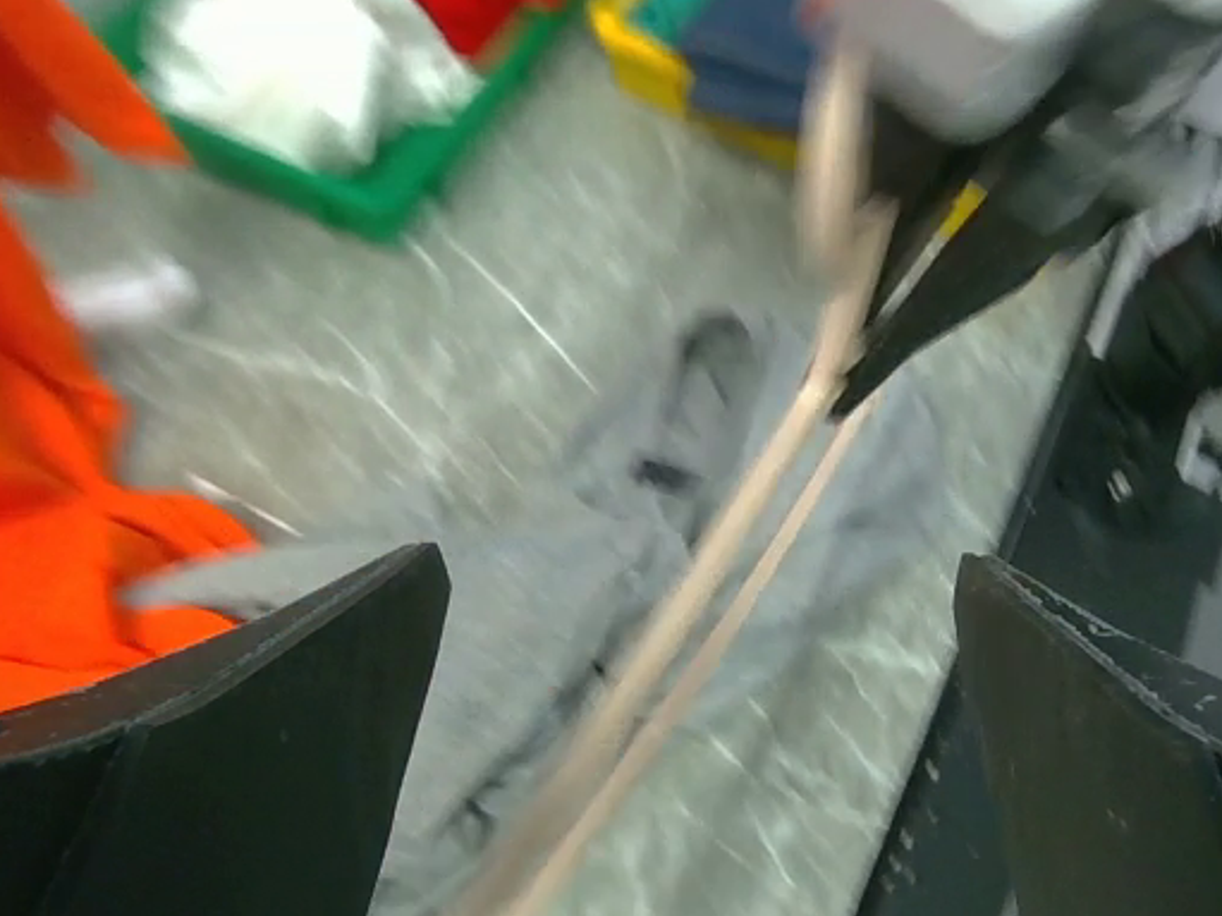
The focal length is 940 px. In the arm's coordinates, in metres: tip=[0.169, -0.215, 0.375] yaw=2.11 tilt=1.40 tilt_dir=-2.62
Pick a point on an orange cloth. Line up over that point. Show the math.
Orange cloth: pixel (60, 534)
Going straight down, the gripper lands at: (639, 854)
Offset right in the picture ≈ -0.278 m
Offset up in the picture ≈ 0.120 m
Picture right, in the arm's axes = (cos(yaw), sin(yaw)) = (cos(2.11), sin(2.11)) = (-0.513, 0.858)
Picture up, in the arm's axes = (-sin(yaw), cos(yaw)) = (-0.858, -0.513)
Move = offset right × picture right + offset up × picture up = -0.278 × (-0.513, 0.858) + 0.120 × (-0.858, -0.513) = (0.040, -0.300) m
New position = tip + move = (0.169, -0.215) + (0.040, -0.300) = (0.209, -0.515) m
Length of the move = √(0.040² + (-0.300)²) = 0.303 m
Lined up to begin with (within 0.02 m)? 0.303 ≥ 0.02, so no
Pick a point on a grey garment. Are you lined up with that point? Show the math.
Grey garment: pixel (555, 589)
Going straight down, the gripper lands at: (639, 854)
Offset right in the picture ≈ -0.049 m
Offset up in the picture ≈ 0.107 m
Picture right, in the arm's axes = (cos(yaw), sin(yaw)) = (cos(2.11), sin(2.11)) = (-0.513, 0.858)
Picture up, in the arm's axes = (-sin(yaw), cos(yaw)) = (-0.858, -0.513)
Move = offset right × picture right + offset up × picture up = -0.049 × (-0.513, 0.858) + 0.107 × (-0.858, -0.513) = (-0.067, -0.097) m
New position = tip + move = (0.169, -0.215) + (-0.067, -0.097) = (0.102, -0.312) m
Length of the move = √((-0.067)² + (-0.097)²) = 0.118 m
Lined up (within 0.02 m)? 0.118 ≥ 0.02, so no
